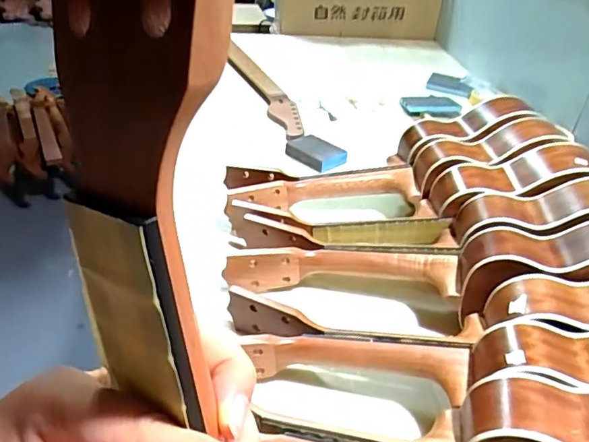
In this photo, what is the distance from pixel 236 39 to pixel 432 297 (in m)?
1.115

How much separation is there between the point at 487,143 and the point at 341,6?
91.5cm

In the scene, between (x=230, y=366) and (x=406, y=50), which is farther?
(x=406, y=50)

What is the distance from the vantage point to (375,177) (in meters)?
0.786

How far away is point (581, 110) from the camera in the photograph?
1.006 meters

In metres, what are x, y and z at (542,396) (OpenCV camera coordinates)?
(0.197, 0.140, 0.418)

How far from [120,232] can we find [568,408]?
41.3cm

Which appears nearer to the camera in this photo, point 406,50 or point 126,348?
point 126,348

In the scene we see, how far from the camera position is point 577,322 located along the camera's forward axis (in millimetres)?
486

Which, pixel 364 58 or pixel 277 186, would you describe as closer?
pixel 277 186

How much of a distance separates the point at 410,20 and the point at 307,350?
4.187 feet

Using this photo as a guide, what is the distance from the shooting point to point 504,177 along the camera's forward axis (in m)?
0.687

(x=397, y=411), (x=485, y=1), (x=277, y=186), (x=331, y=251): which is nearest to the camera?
(x=397, y=411)

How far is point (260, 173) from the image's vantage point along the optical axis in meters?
0.794

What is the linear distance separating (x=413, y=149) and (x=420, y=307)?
245 millimetres

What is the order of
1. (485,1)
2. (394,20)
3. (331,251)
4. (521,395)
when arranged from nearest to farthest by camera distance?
(521,395), (331,251), (485,1), (394,20)

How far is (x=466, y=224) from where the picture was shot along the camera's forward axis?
0.644 meters

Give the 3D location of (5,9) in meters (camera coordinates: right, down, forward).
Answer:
(-0.867, -0.635, 1.570)

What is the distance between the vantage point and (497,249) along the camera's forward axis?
0.565 metres

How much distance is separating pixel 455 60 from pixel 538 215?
90.2cm

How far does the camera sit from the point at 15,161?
6.081 ft

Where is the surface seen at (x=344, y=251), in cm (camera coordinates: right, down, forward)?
(6.2, 3.8, 65.5)

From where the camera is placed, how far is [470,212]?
25.57 inches
